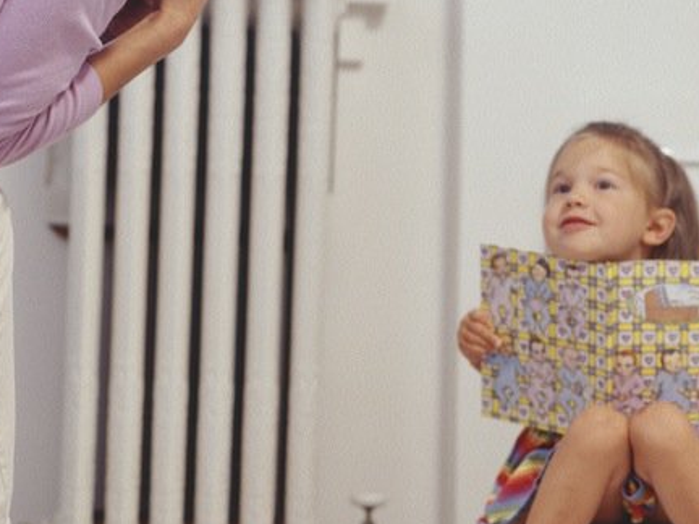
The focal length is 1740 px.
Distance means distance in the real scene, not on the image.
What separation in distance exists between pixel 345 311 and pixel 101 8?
1.06 metres

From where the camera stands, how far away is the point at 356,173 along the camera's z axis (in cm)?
240

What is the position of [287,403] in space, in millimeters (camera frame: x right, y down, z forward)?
(-82, 185, 2274)

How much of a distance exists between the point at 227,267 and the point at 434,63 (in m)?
0.46

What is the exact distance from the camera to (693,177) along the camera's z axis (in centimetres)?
223

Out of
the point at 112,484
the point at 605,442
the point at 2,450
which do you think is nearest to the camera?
the point at 2,450

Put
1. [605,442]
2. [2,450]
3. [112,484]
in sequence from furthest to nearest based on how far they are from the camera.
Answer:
1. [112,484]
2. [605,442]
3. [2,450]

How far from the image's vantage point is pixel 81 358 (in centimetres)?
216

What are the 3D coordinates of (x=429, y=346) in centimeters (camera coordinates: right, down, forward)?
(11, 12, 239)

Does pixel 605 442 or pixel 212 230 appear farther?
pixel 212 230

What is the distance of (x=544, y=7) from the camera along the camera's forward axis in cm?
241

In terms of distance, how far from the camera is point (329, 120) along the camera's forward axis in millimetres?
2216

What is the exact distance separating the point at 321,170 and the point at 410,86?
10.7 inches

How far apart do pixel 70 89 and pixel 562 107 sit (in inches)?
44.0

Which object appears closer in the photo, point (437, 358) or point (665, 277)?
point (665, 277)

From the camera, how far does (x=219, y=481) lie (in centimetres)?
215

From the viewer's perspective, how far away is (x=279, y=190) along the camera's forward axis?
219 cm

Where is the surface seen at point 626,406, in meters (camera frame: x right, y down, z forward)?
(0.27, 0.14, 1.75)

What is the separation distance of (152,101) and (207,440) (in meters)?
0.44

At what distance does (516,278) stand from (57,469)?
0.82m

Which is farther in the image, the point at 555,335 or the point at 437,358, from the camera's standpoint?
the point at 437,358

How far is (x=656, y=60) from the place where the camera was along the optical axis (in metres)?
2.43

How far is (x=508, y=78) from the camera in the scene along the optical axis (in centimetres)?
239
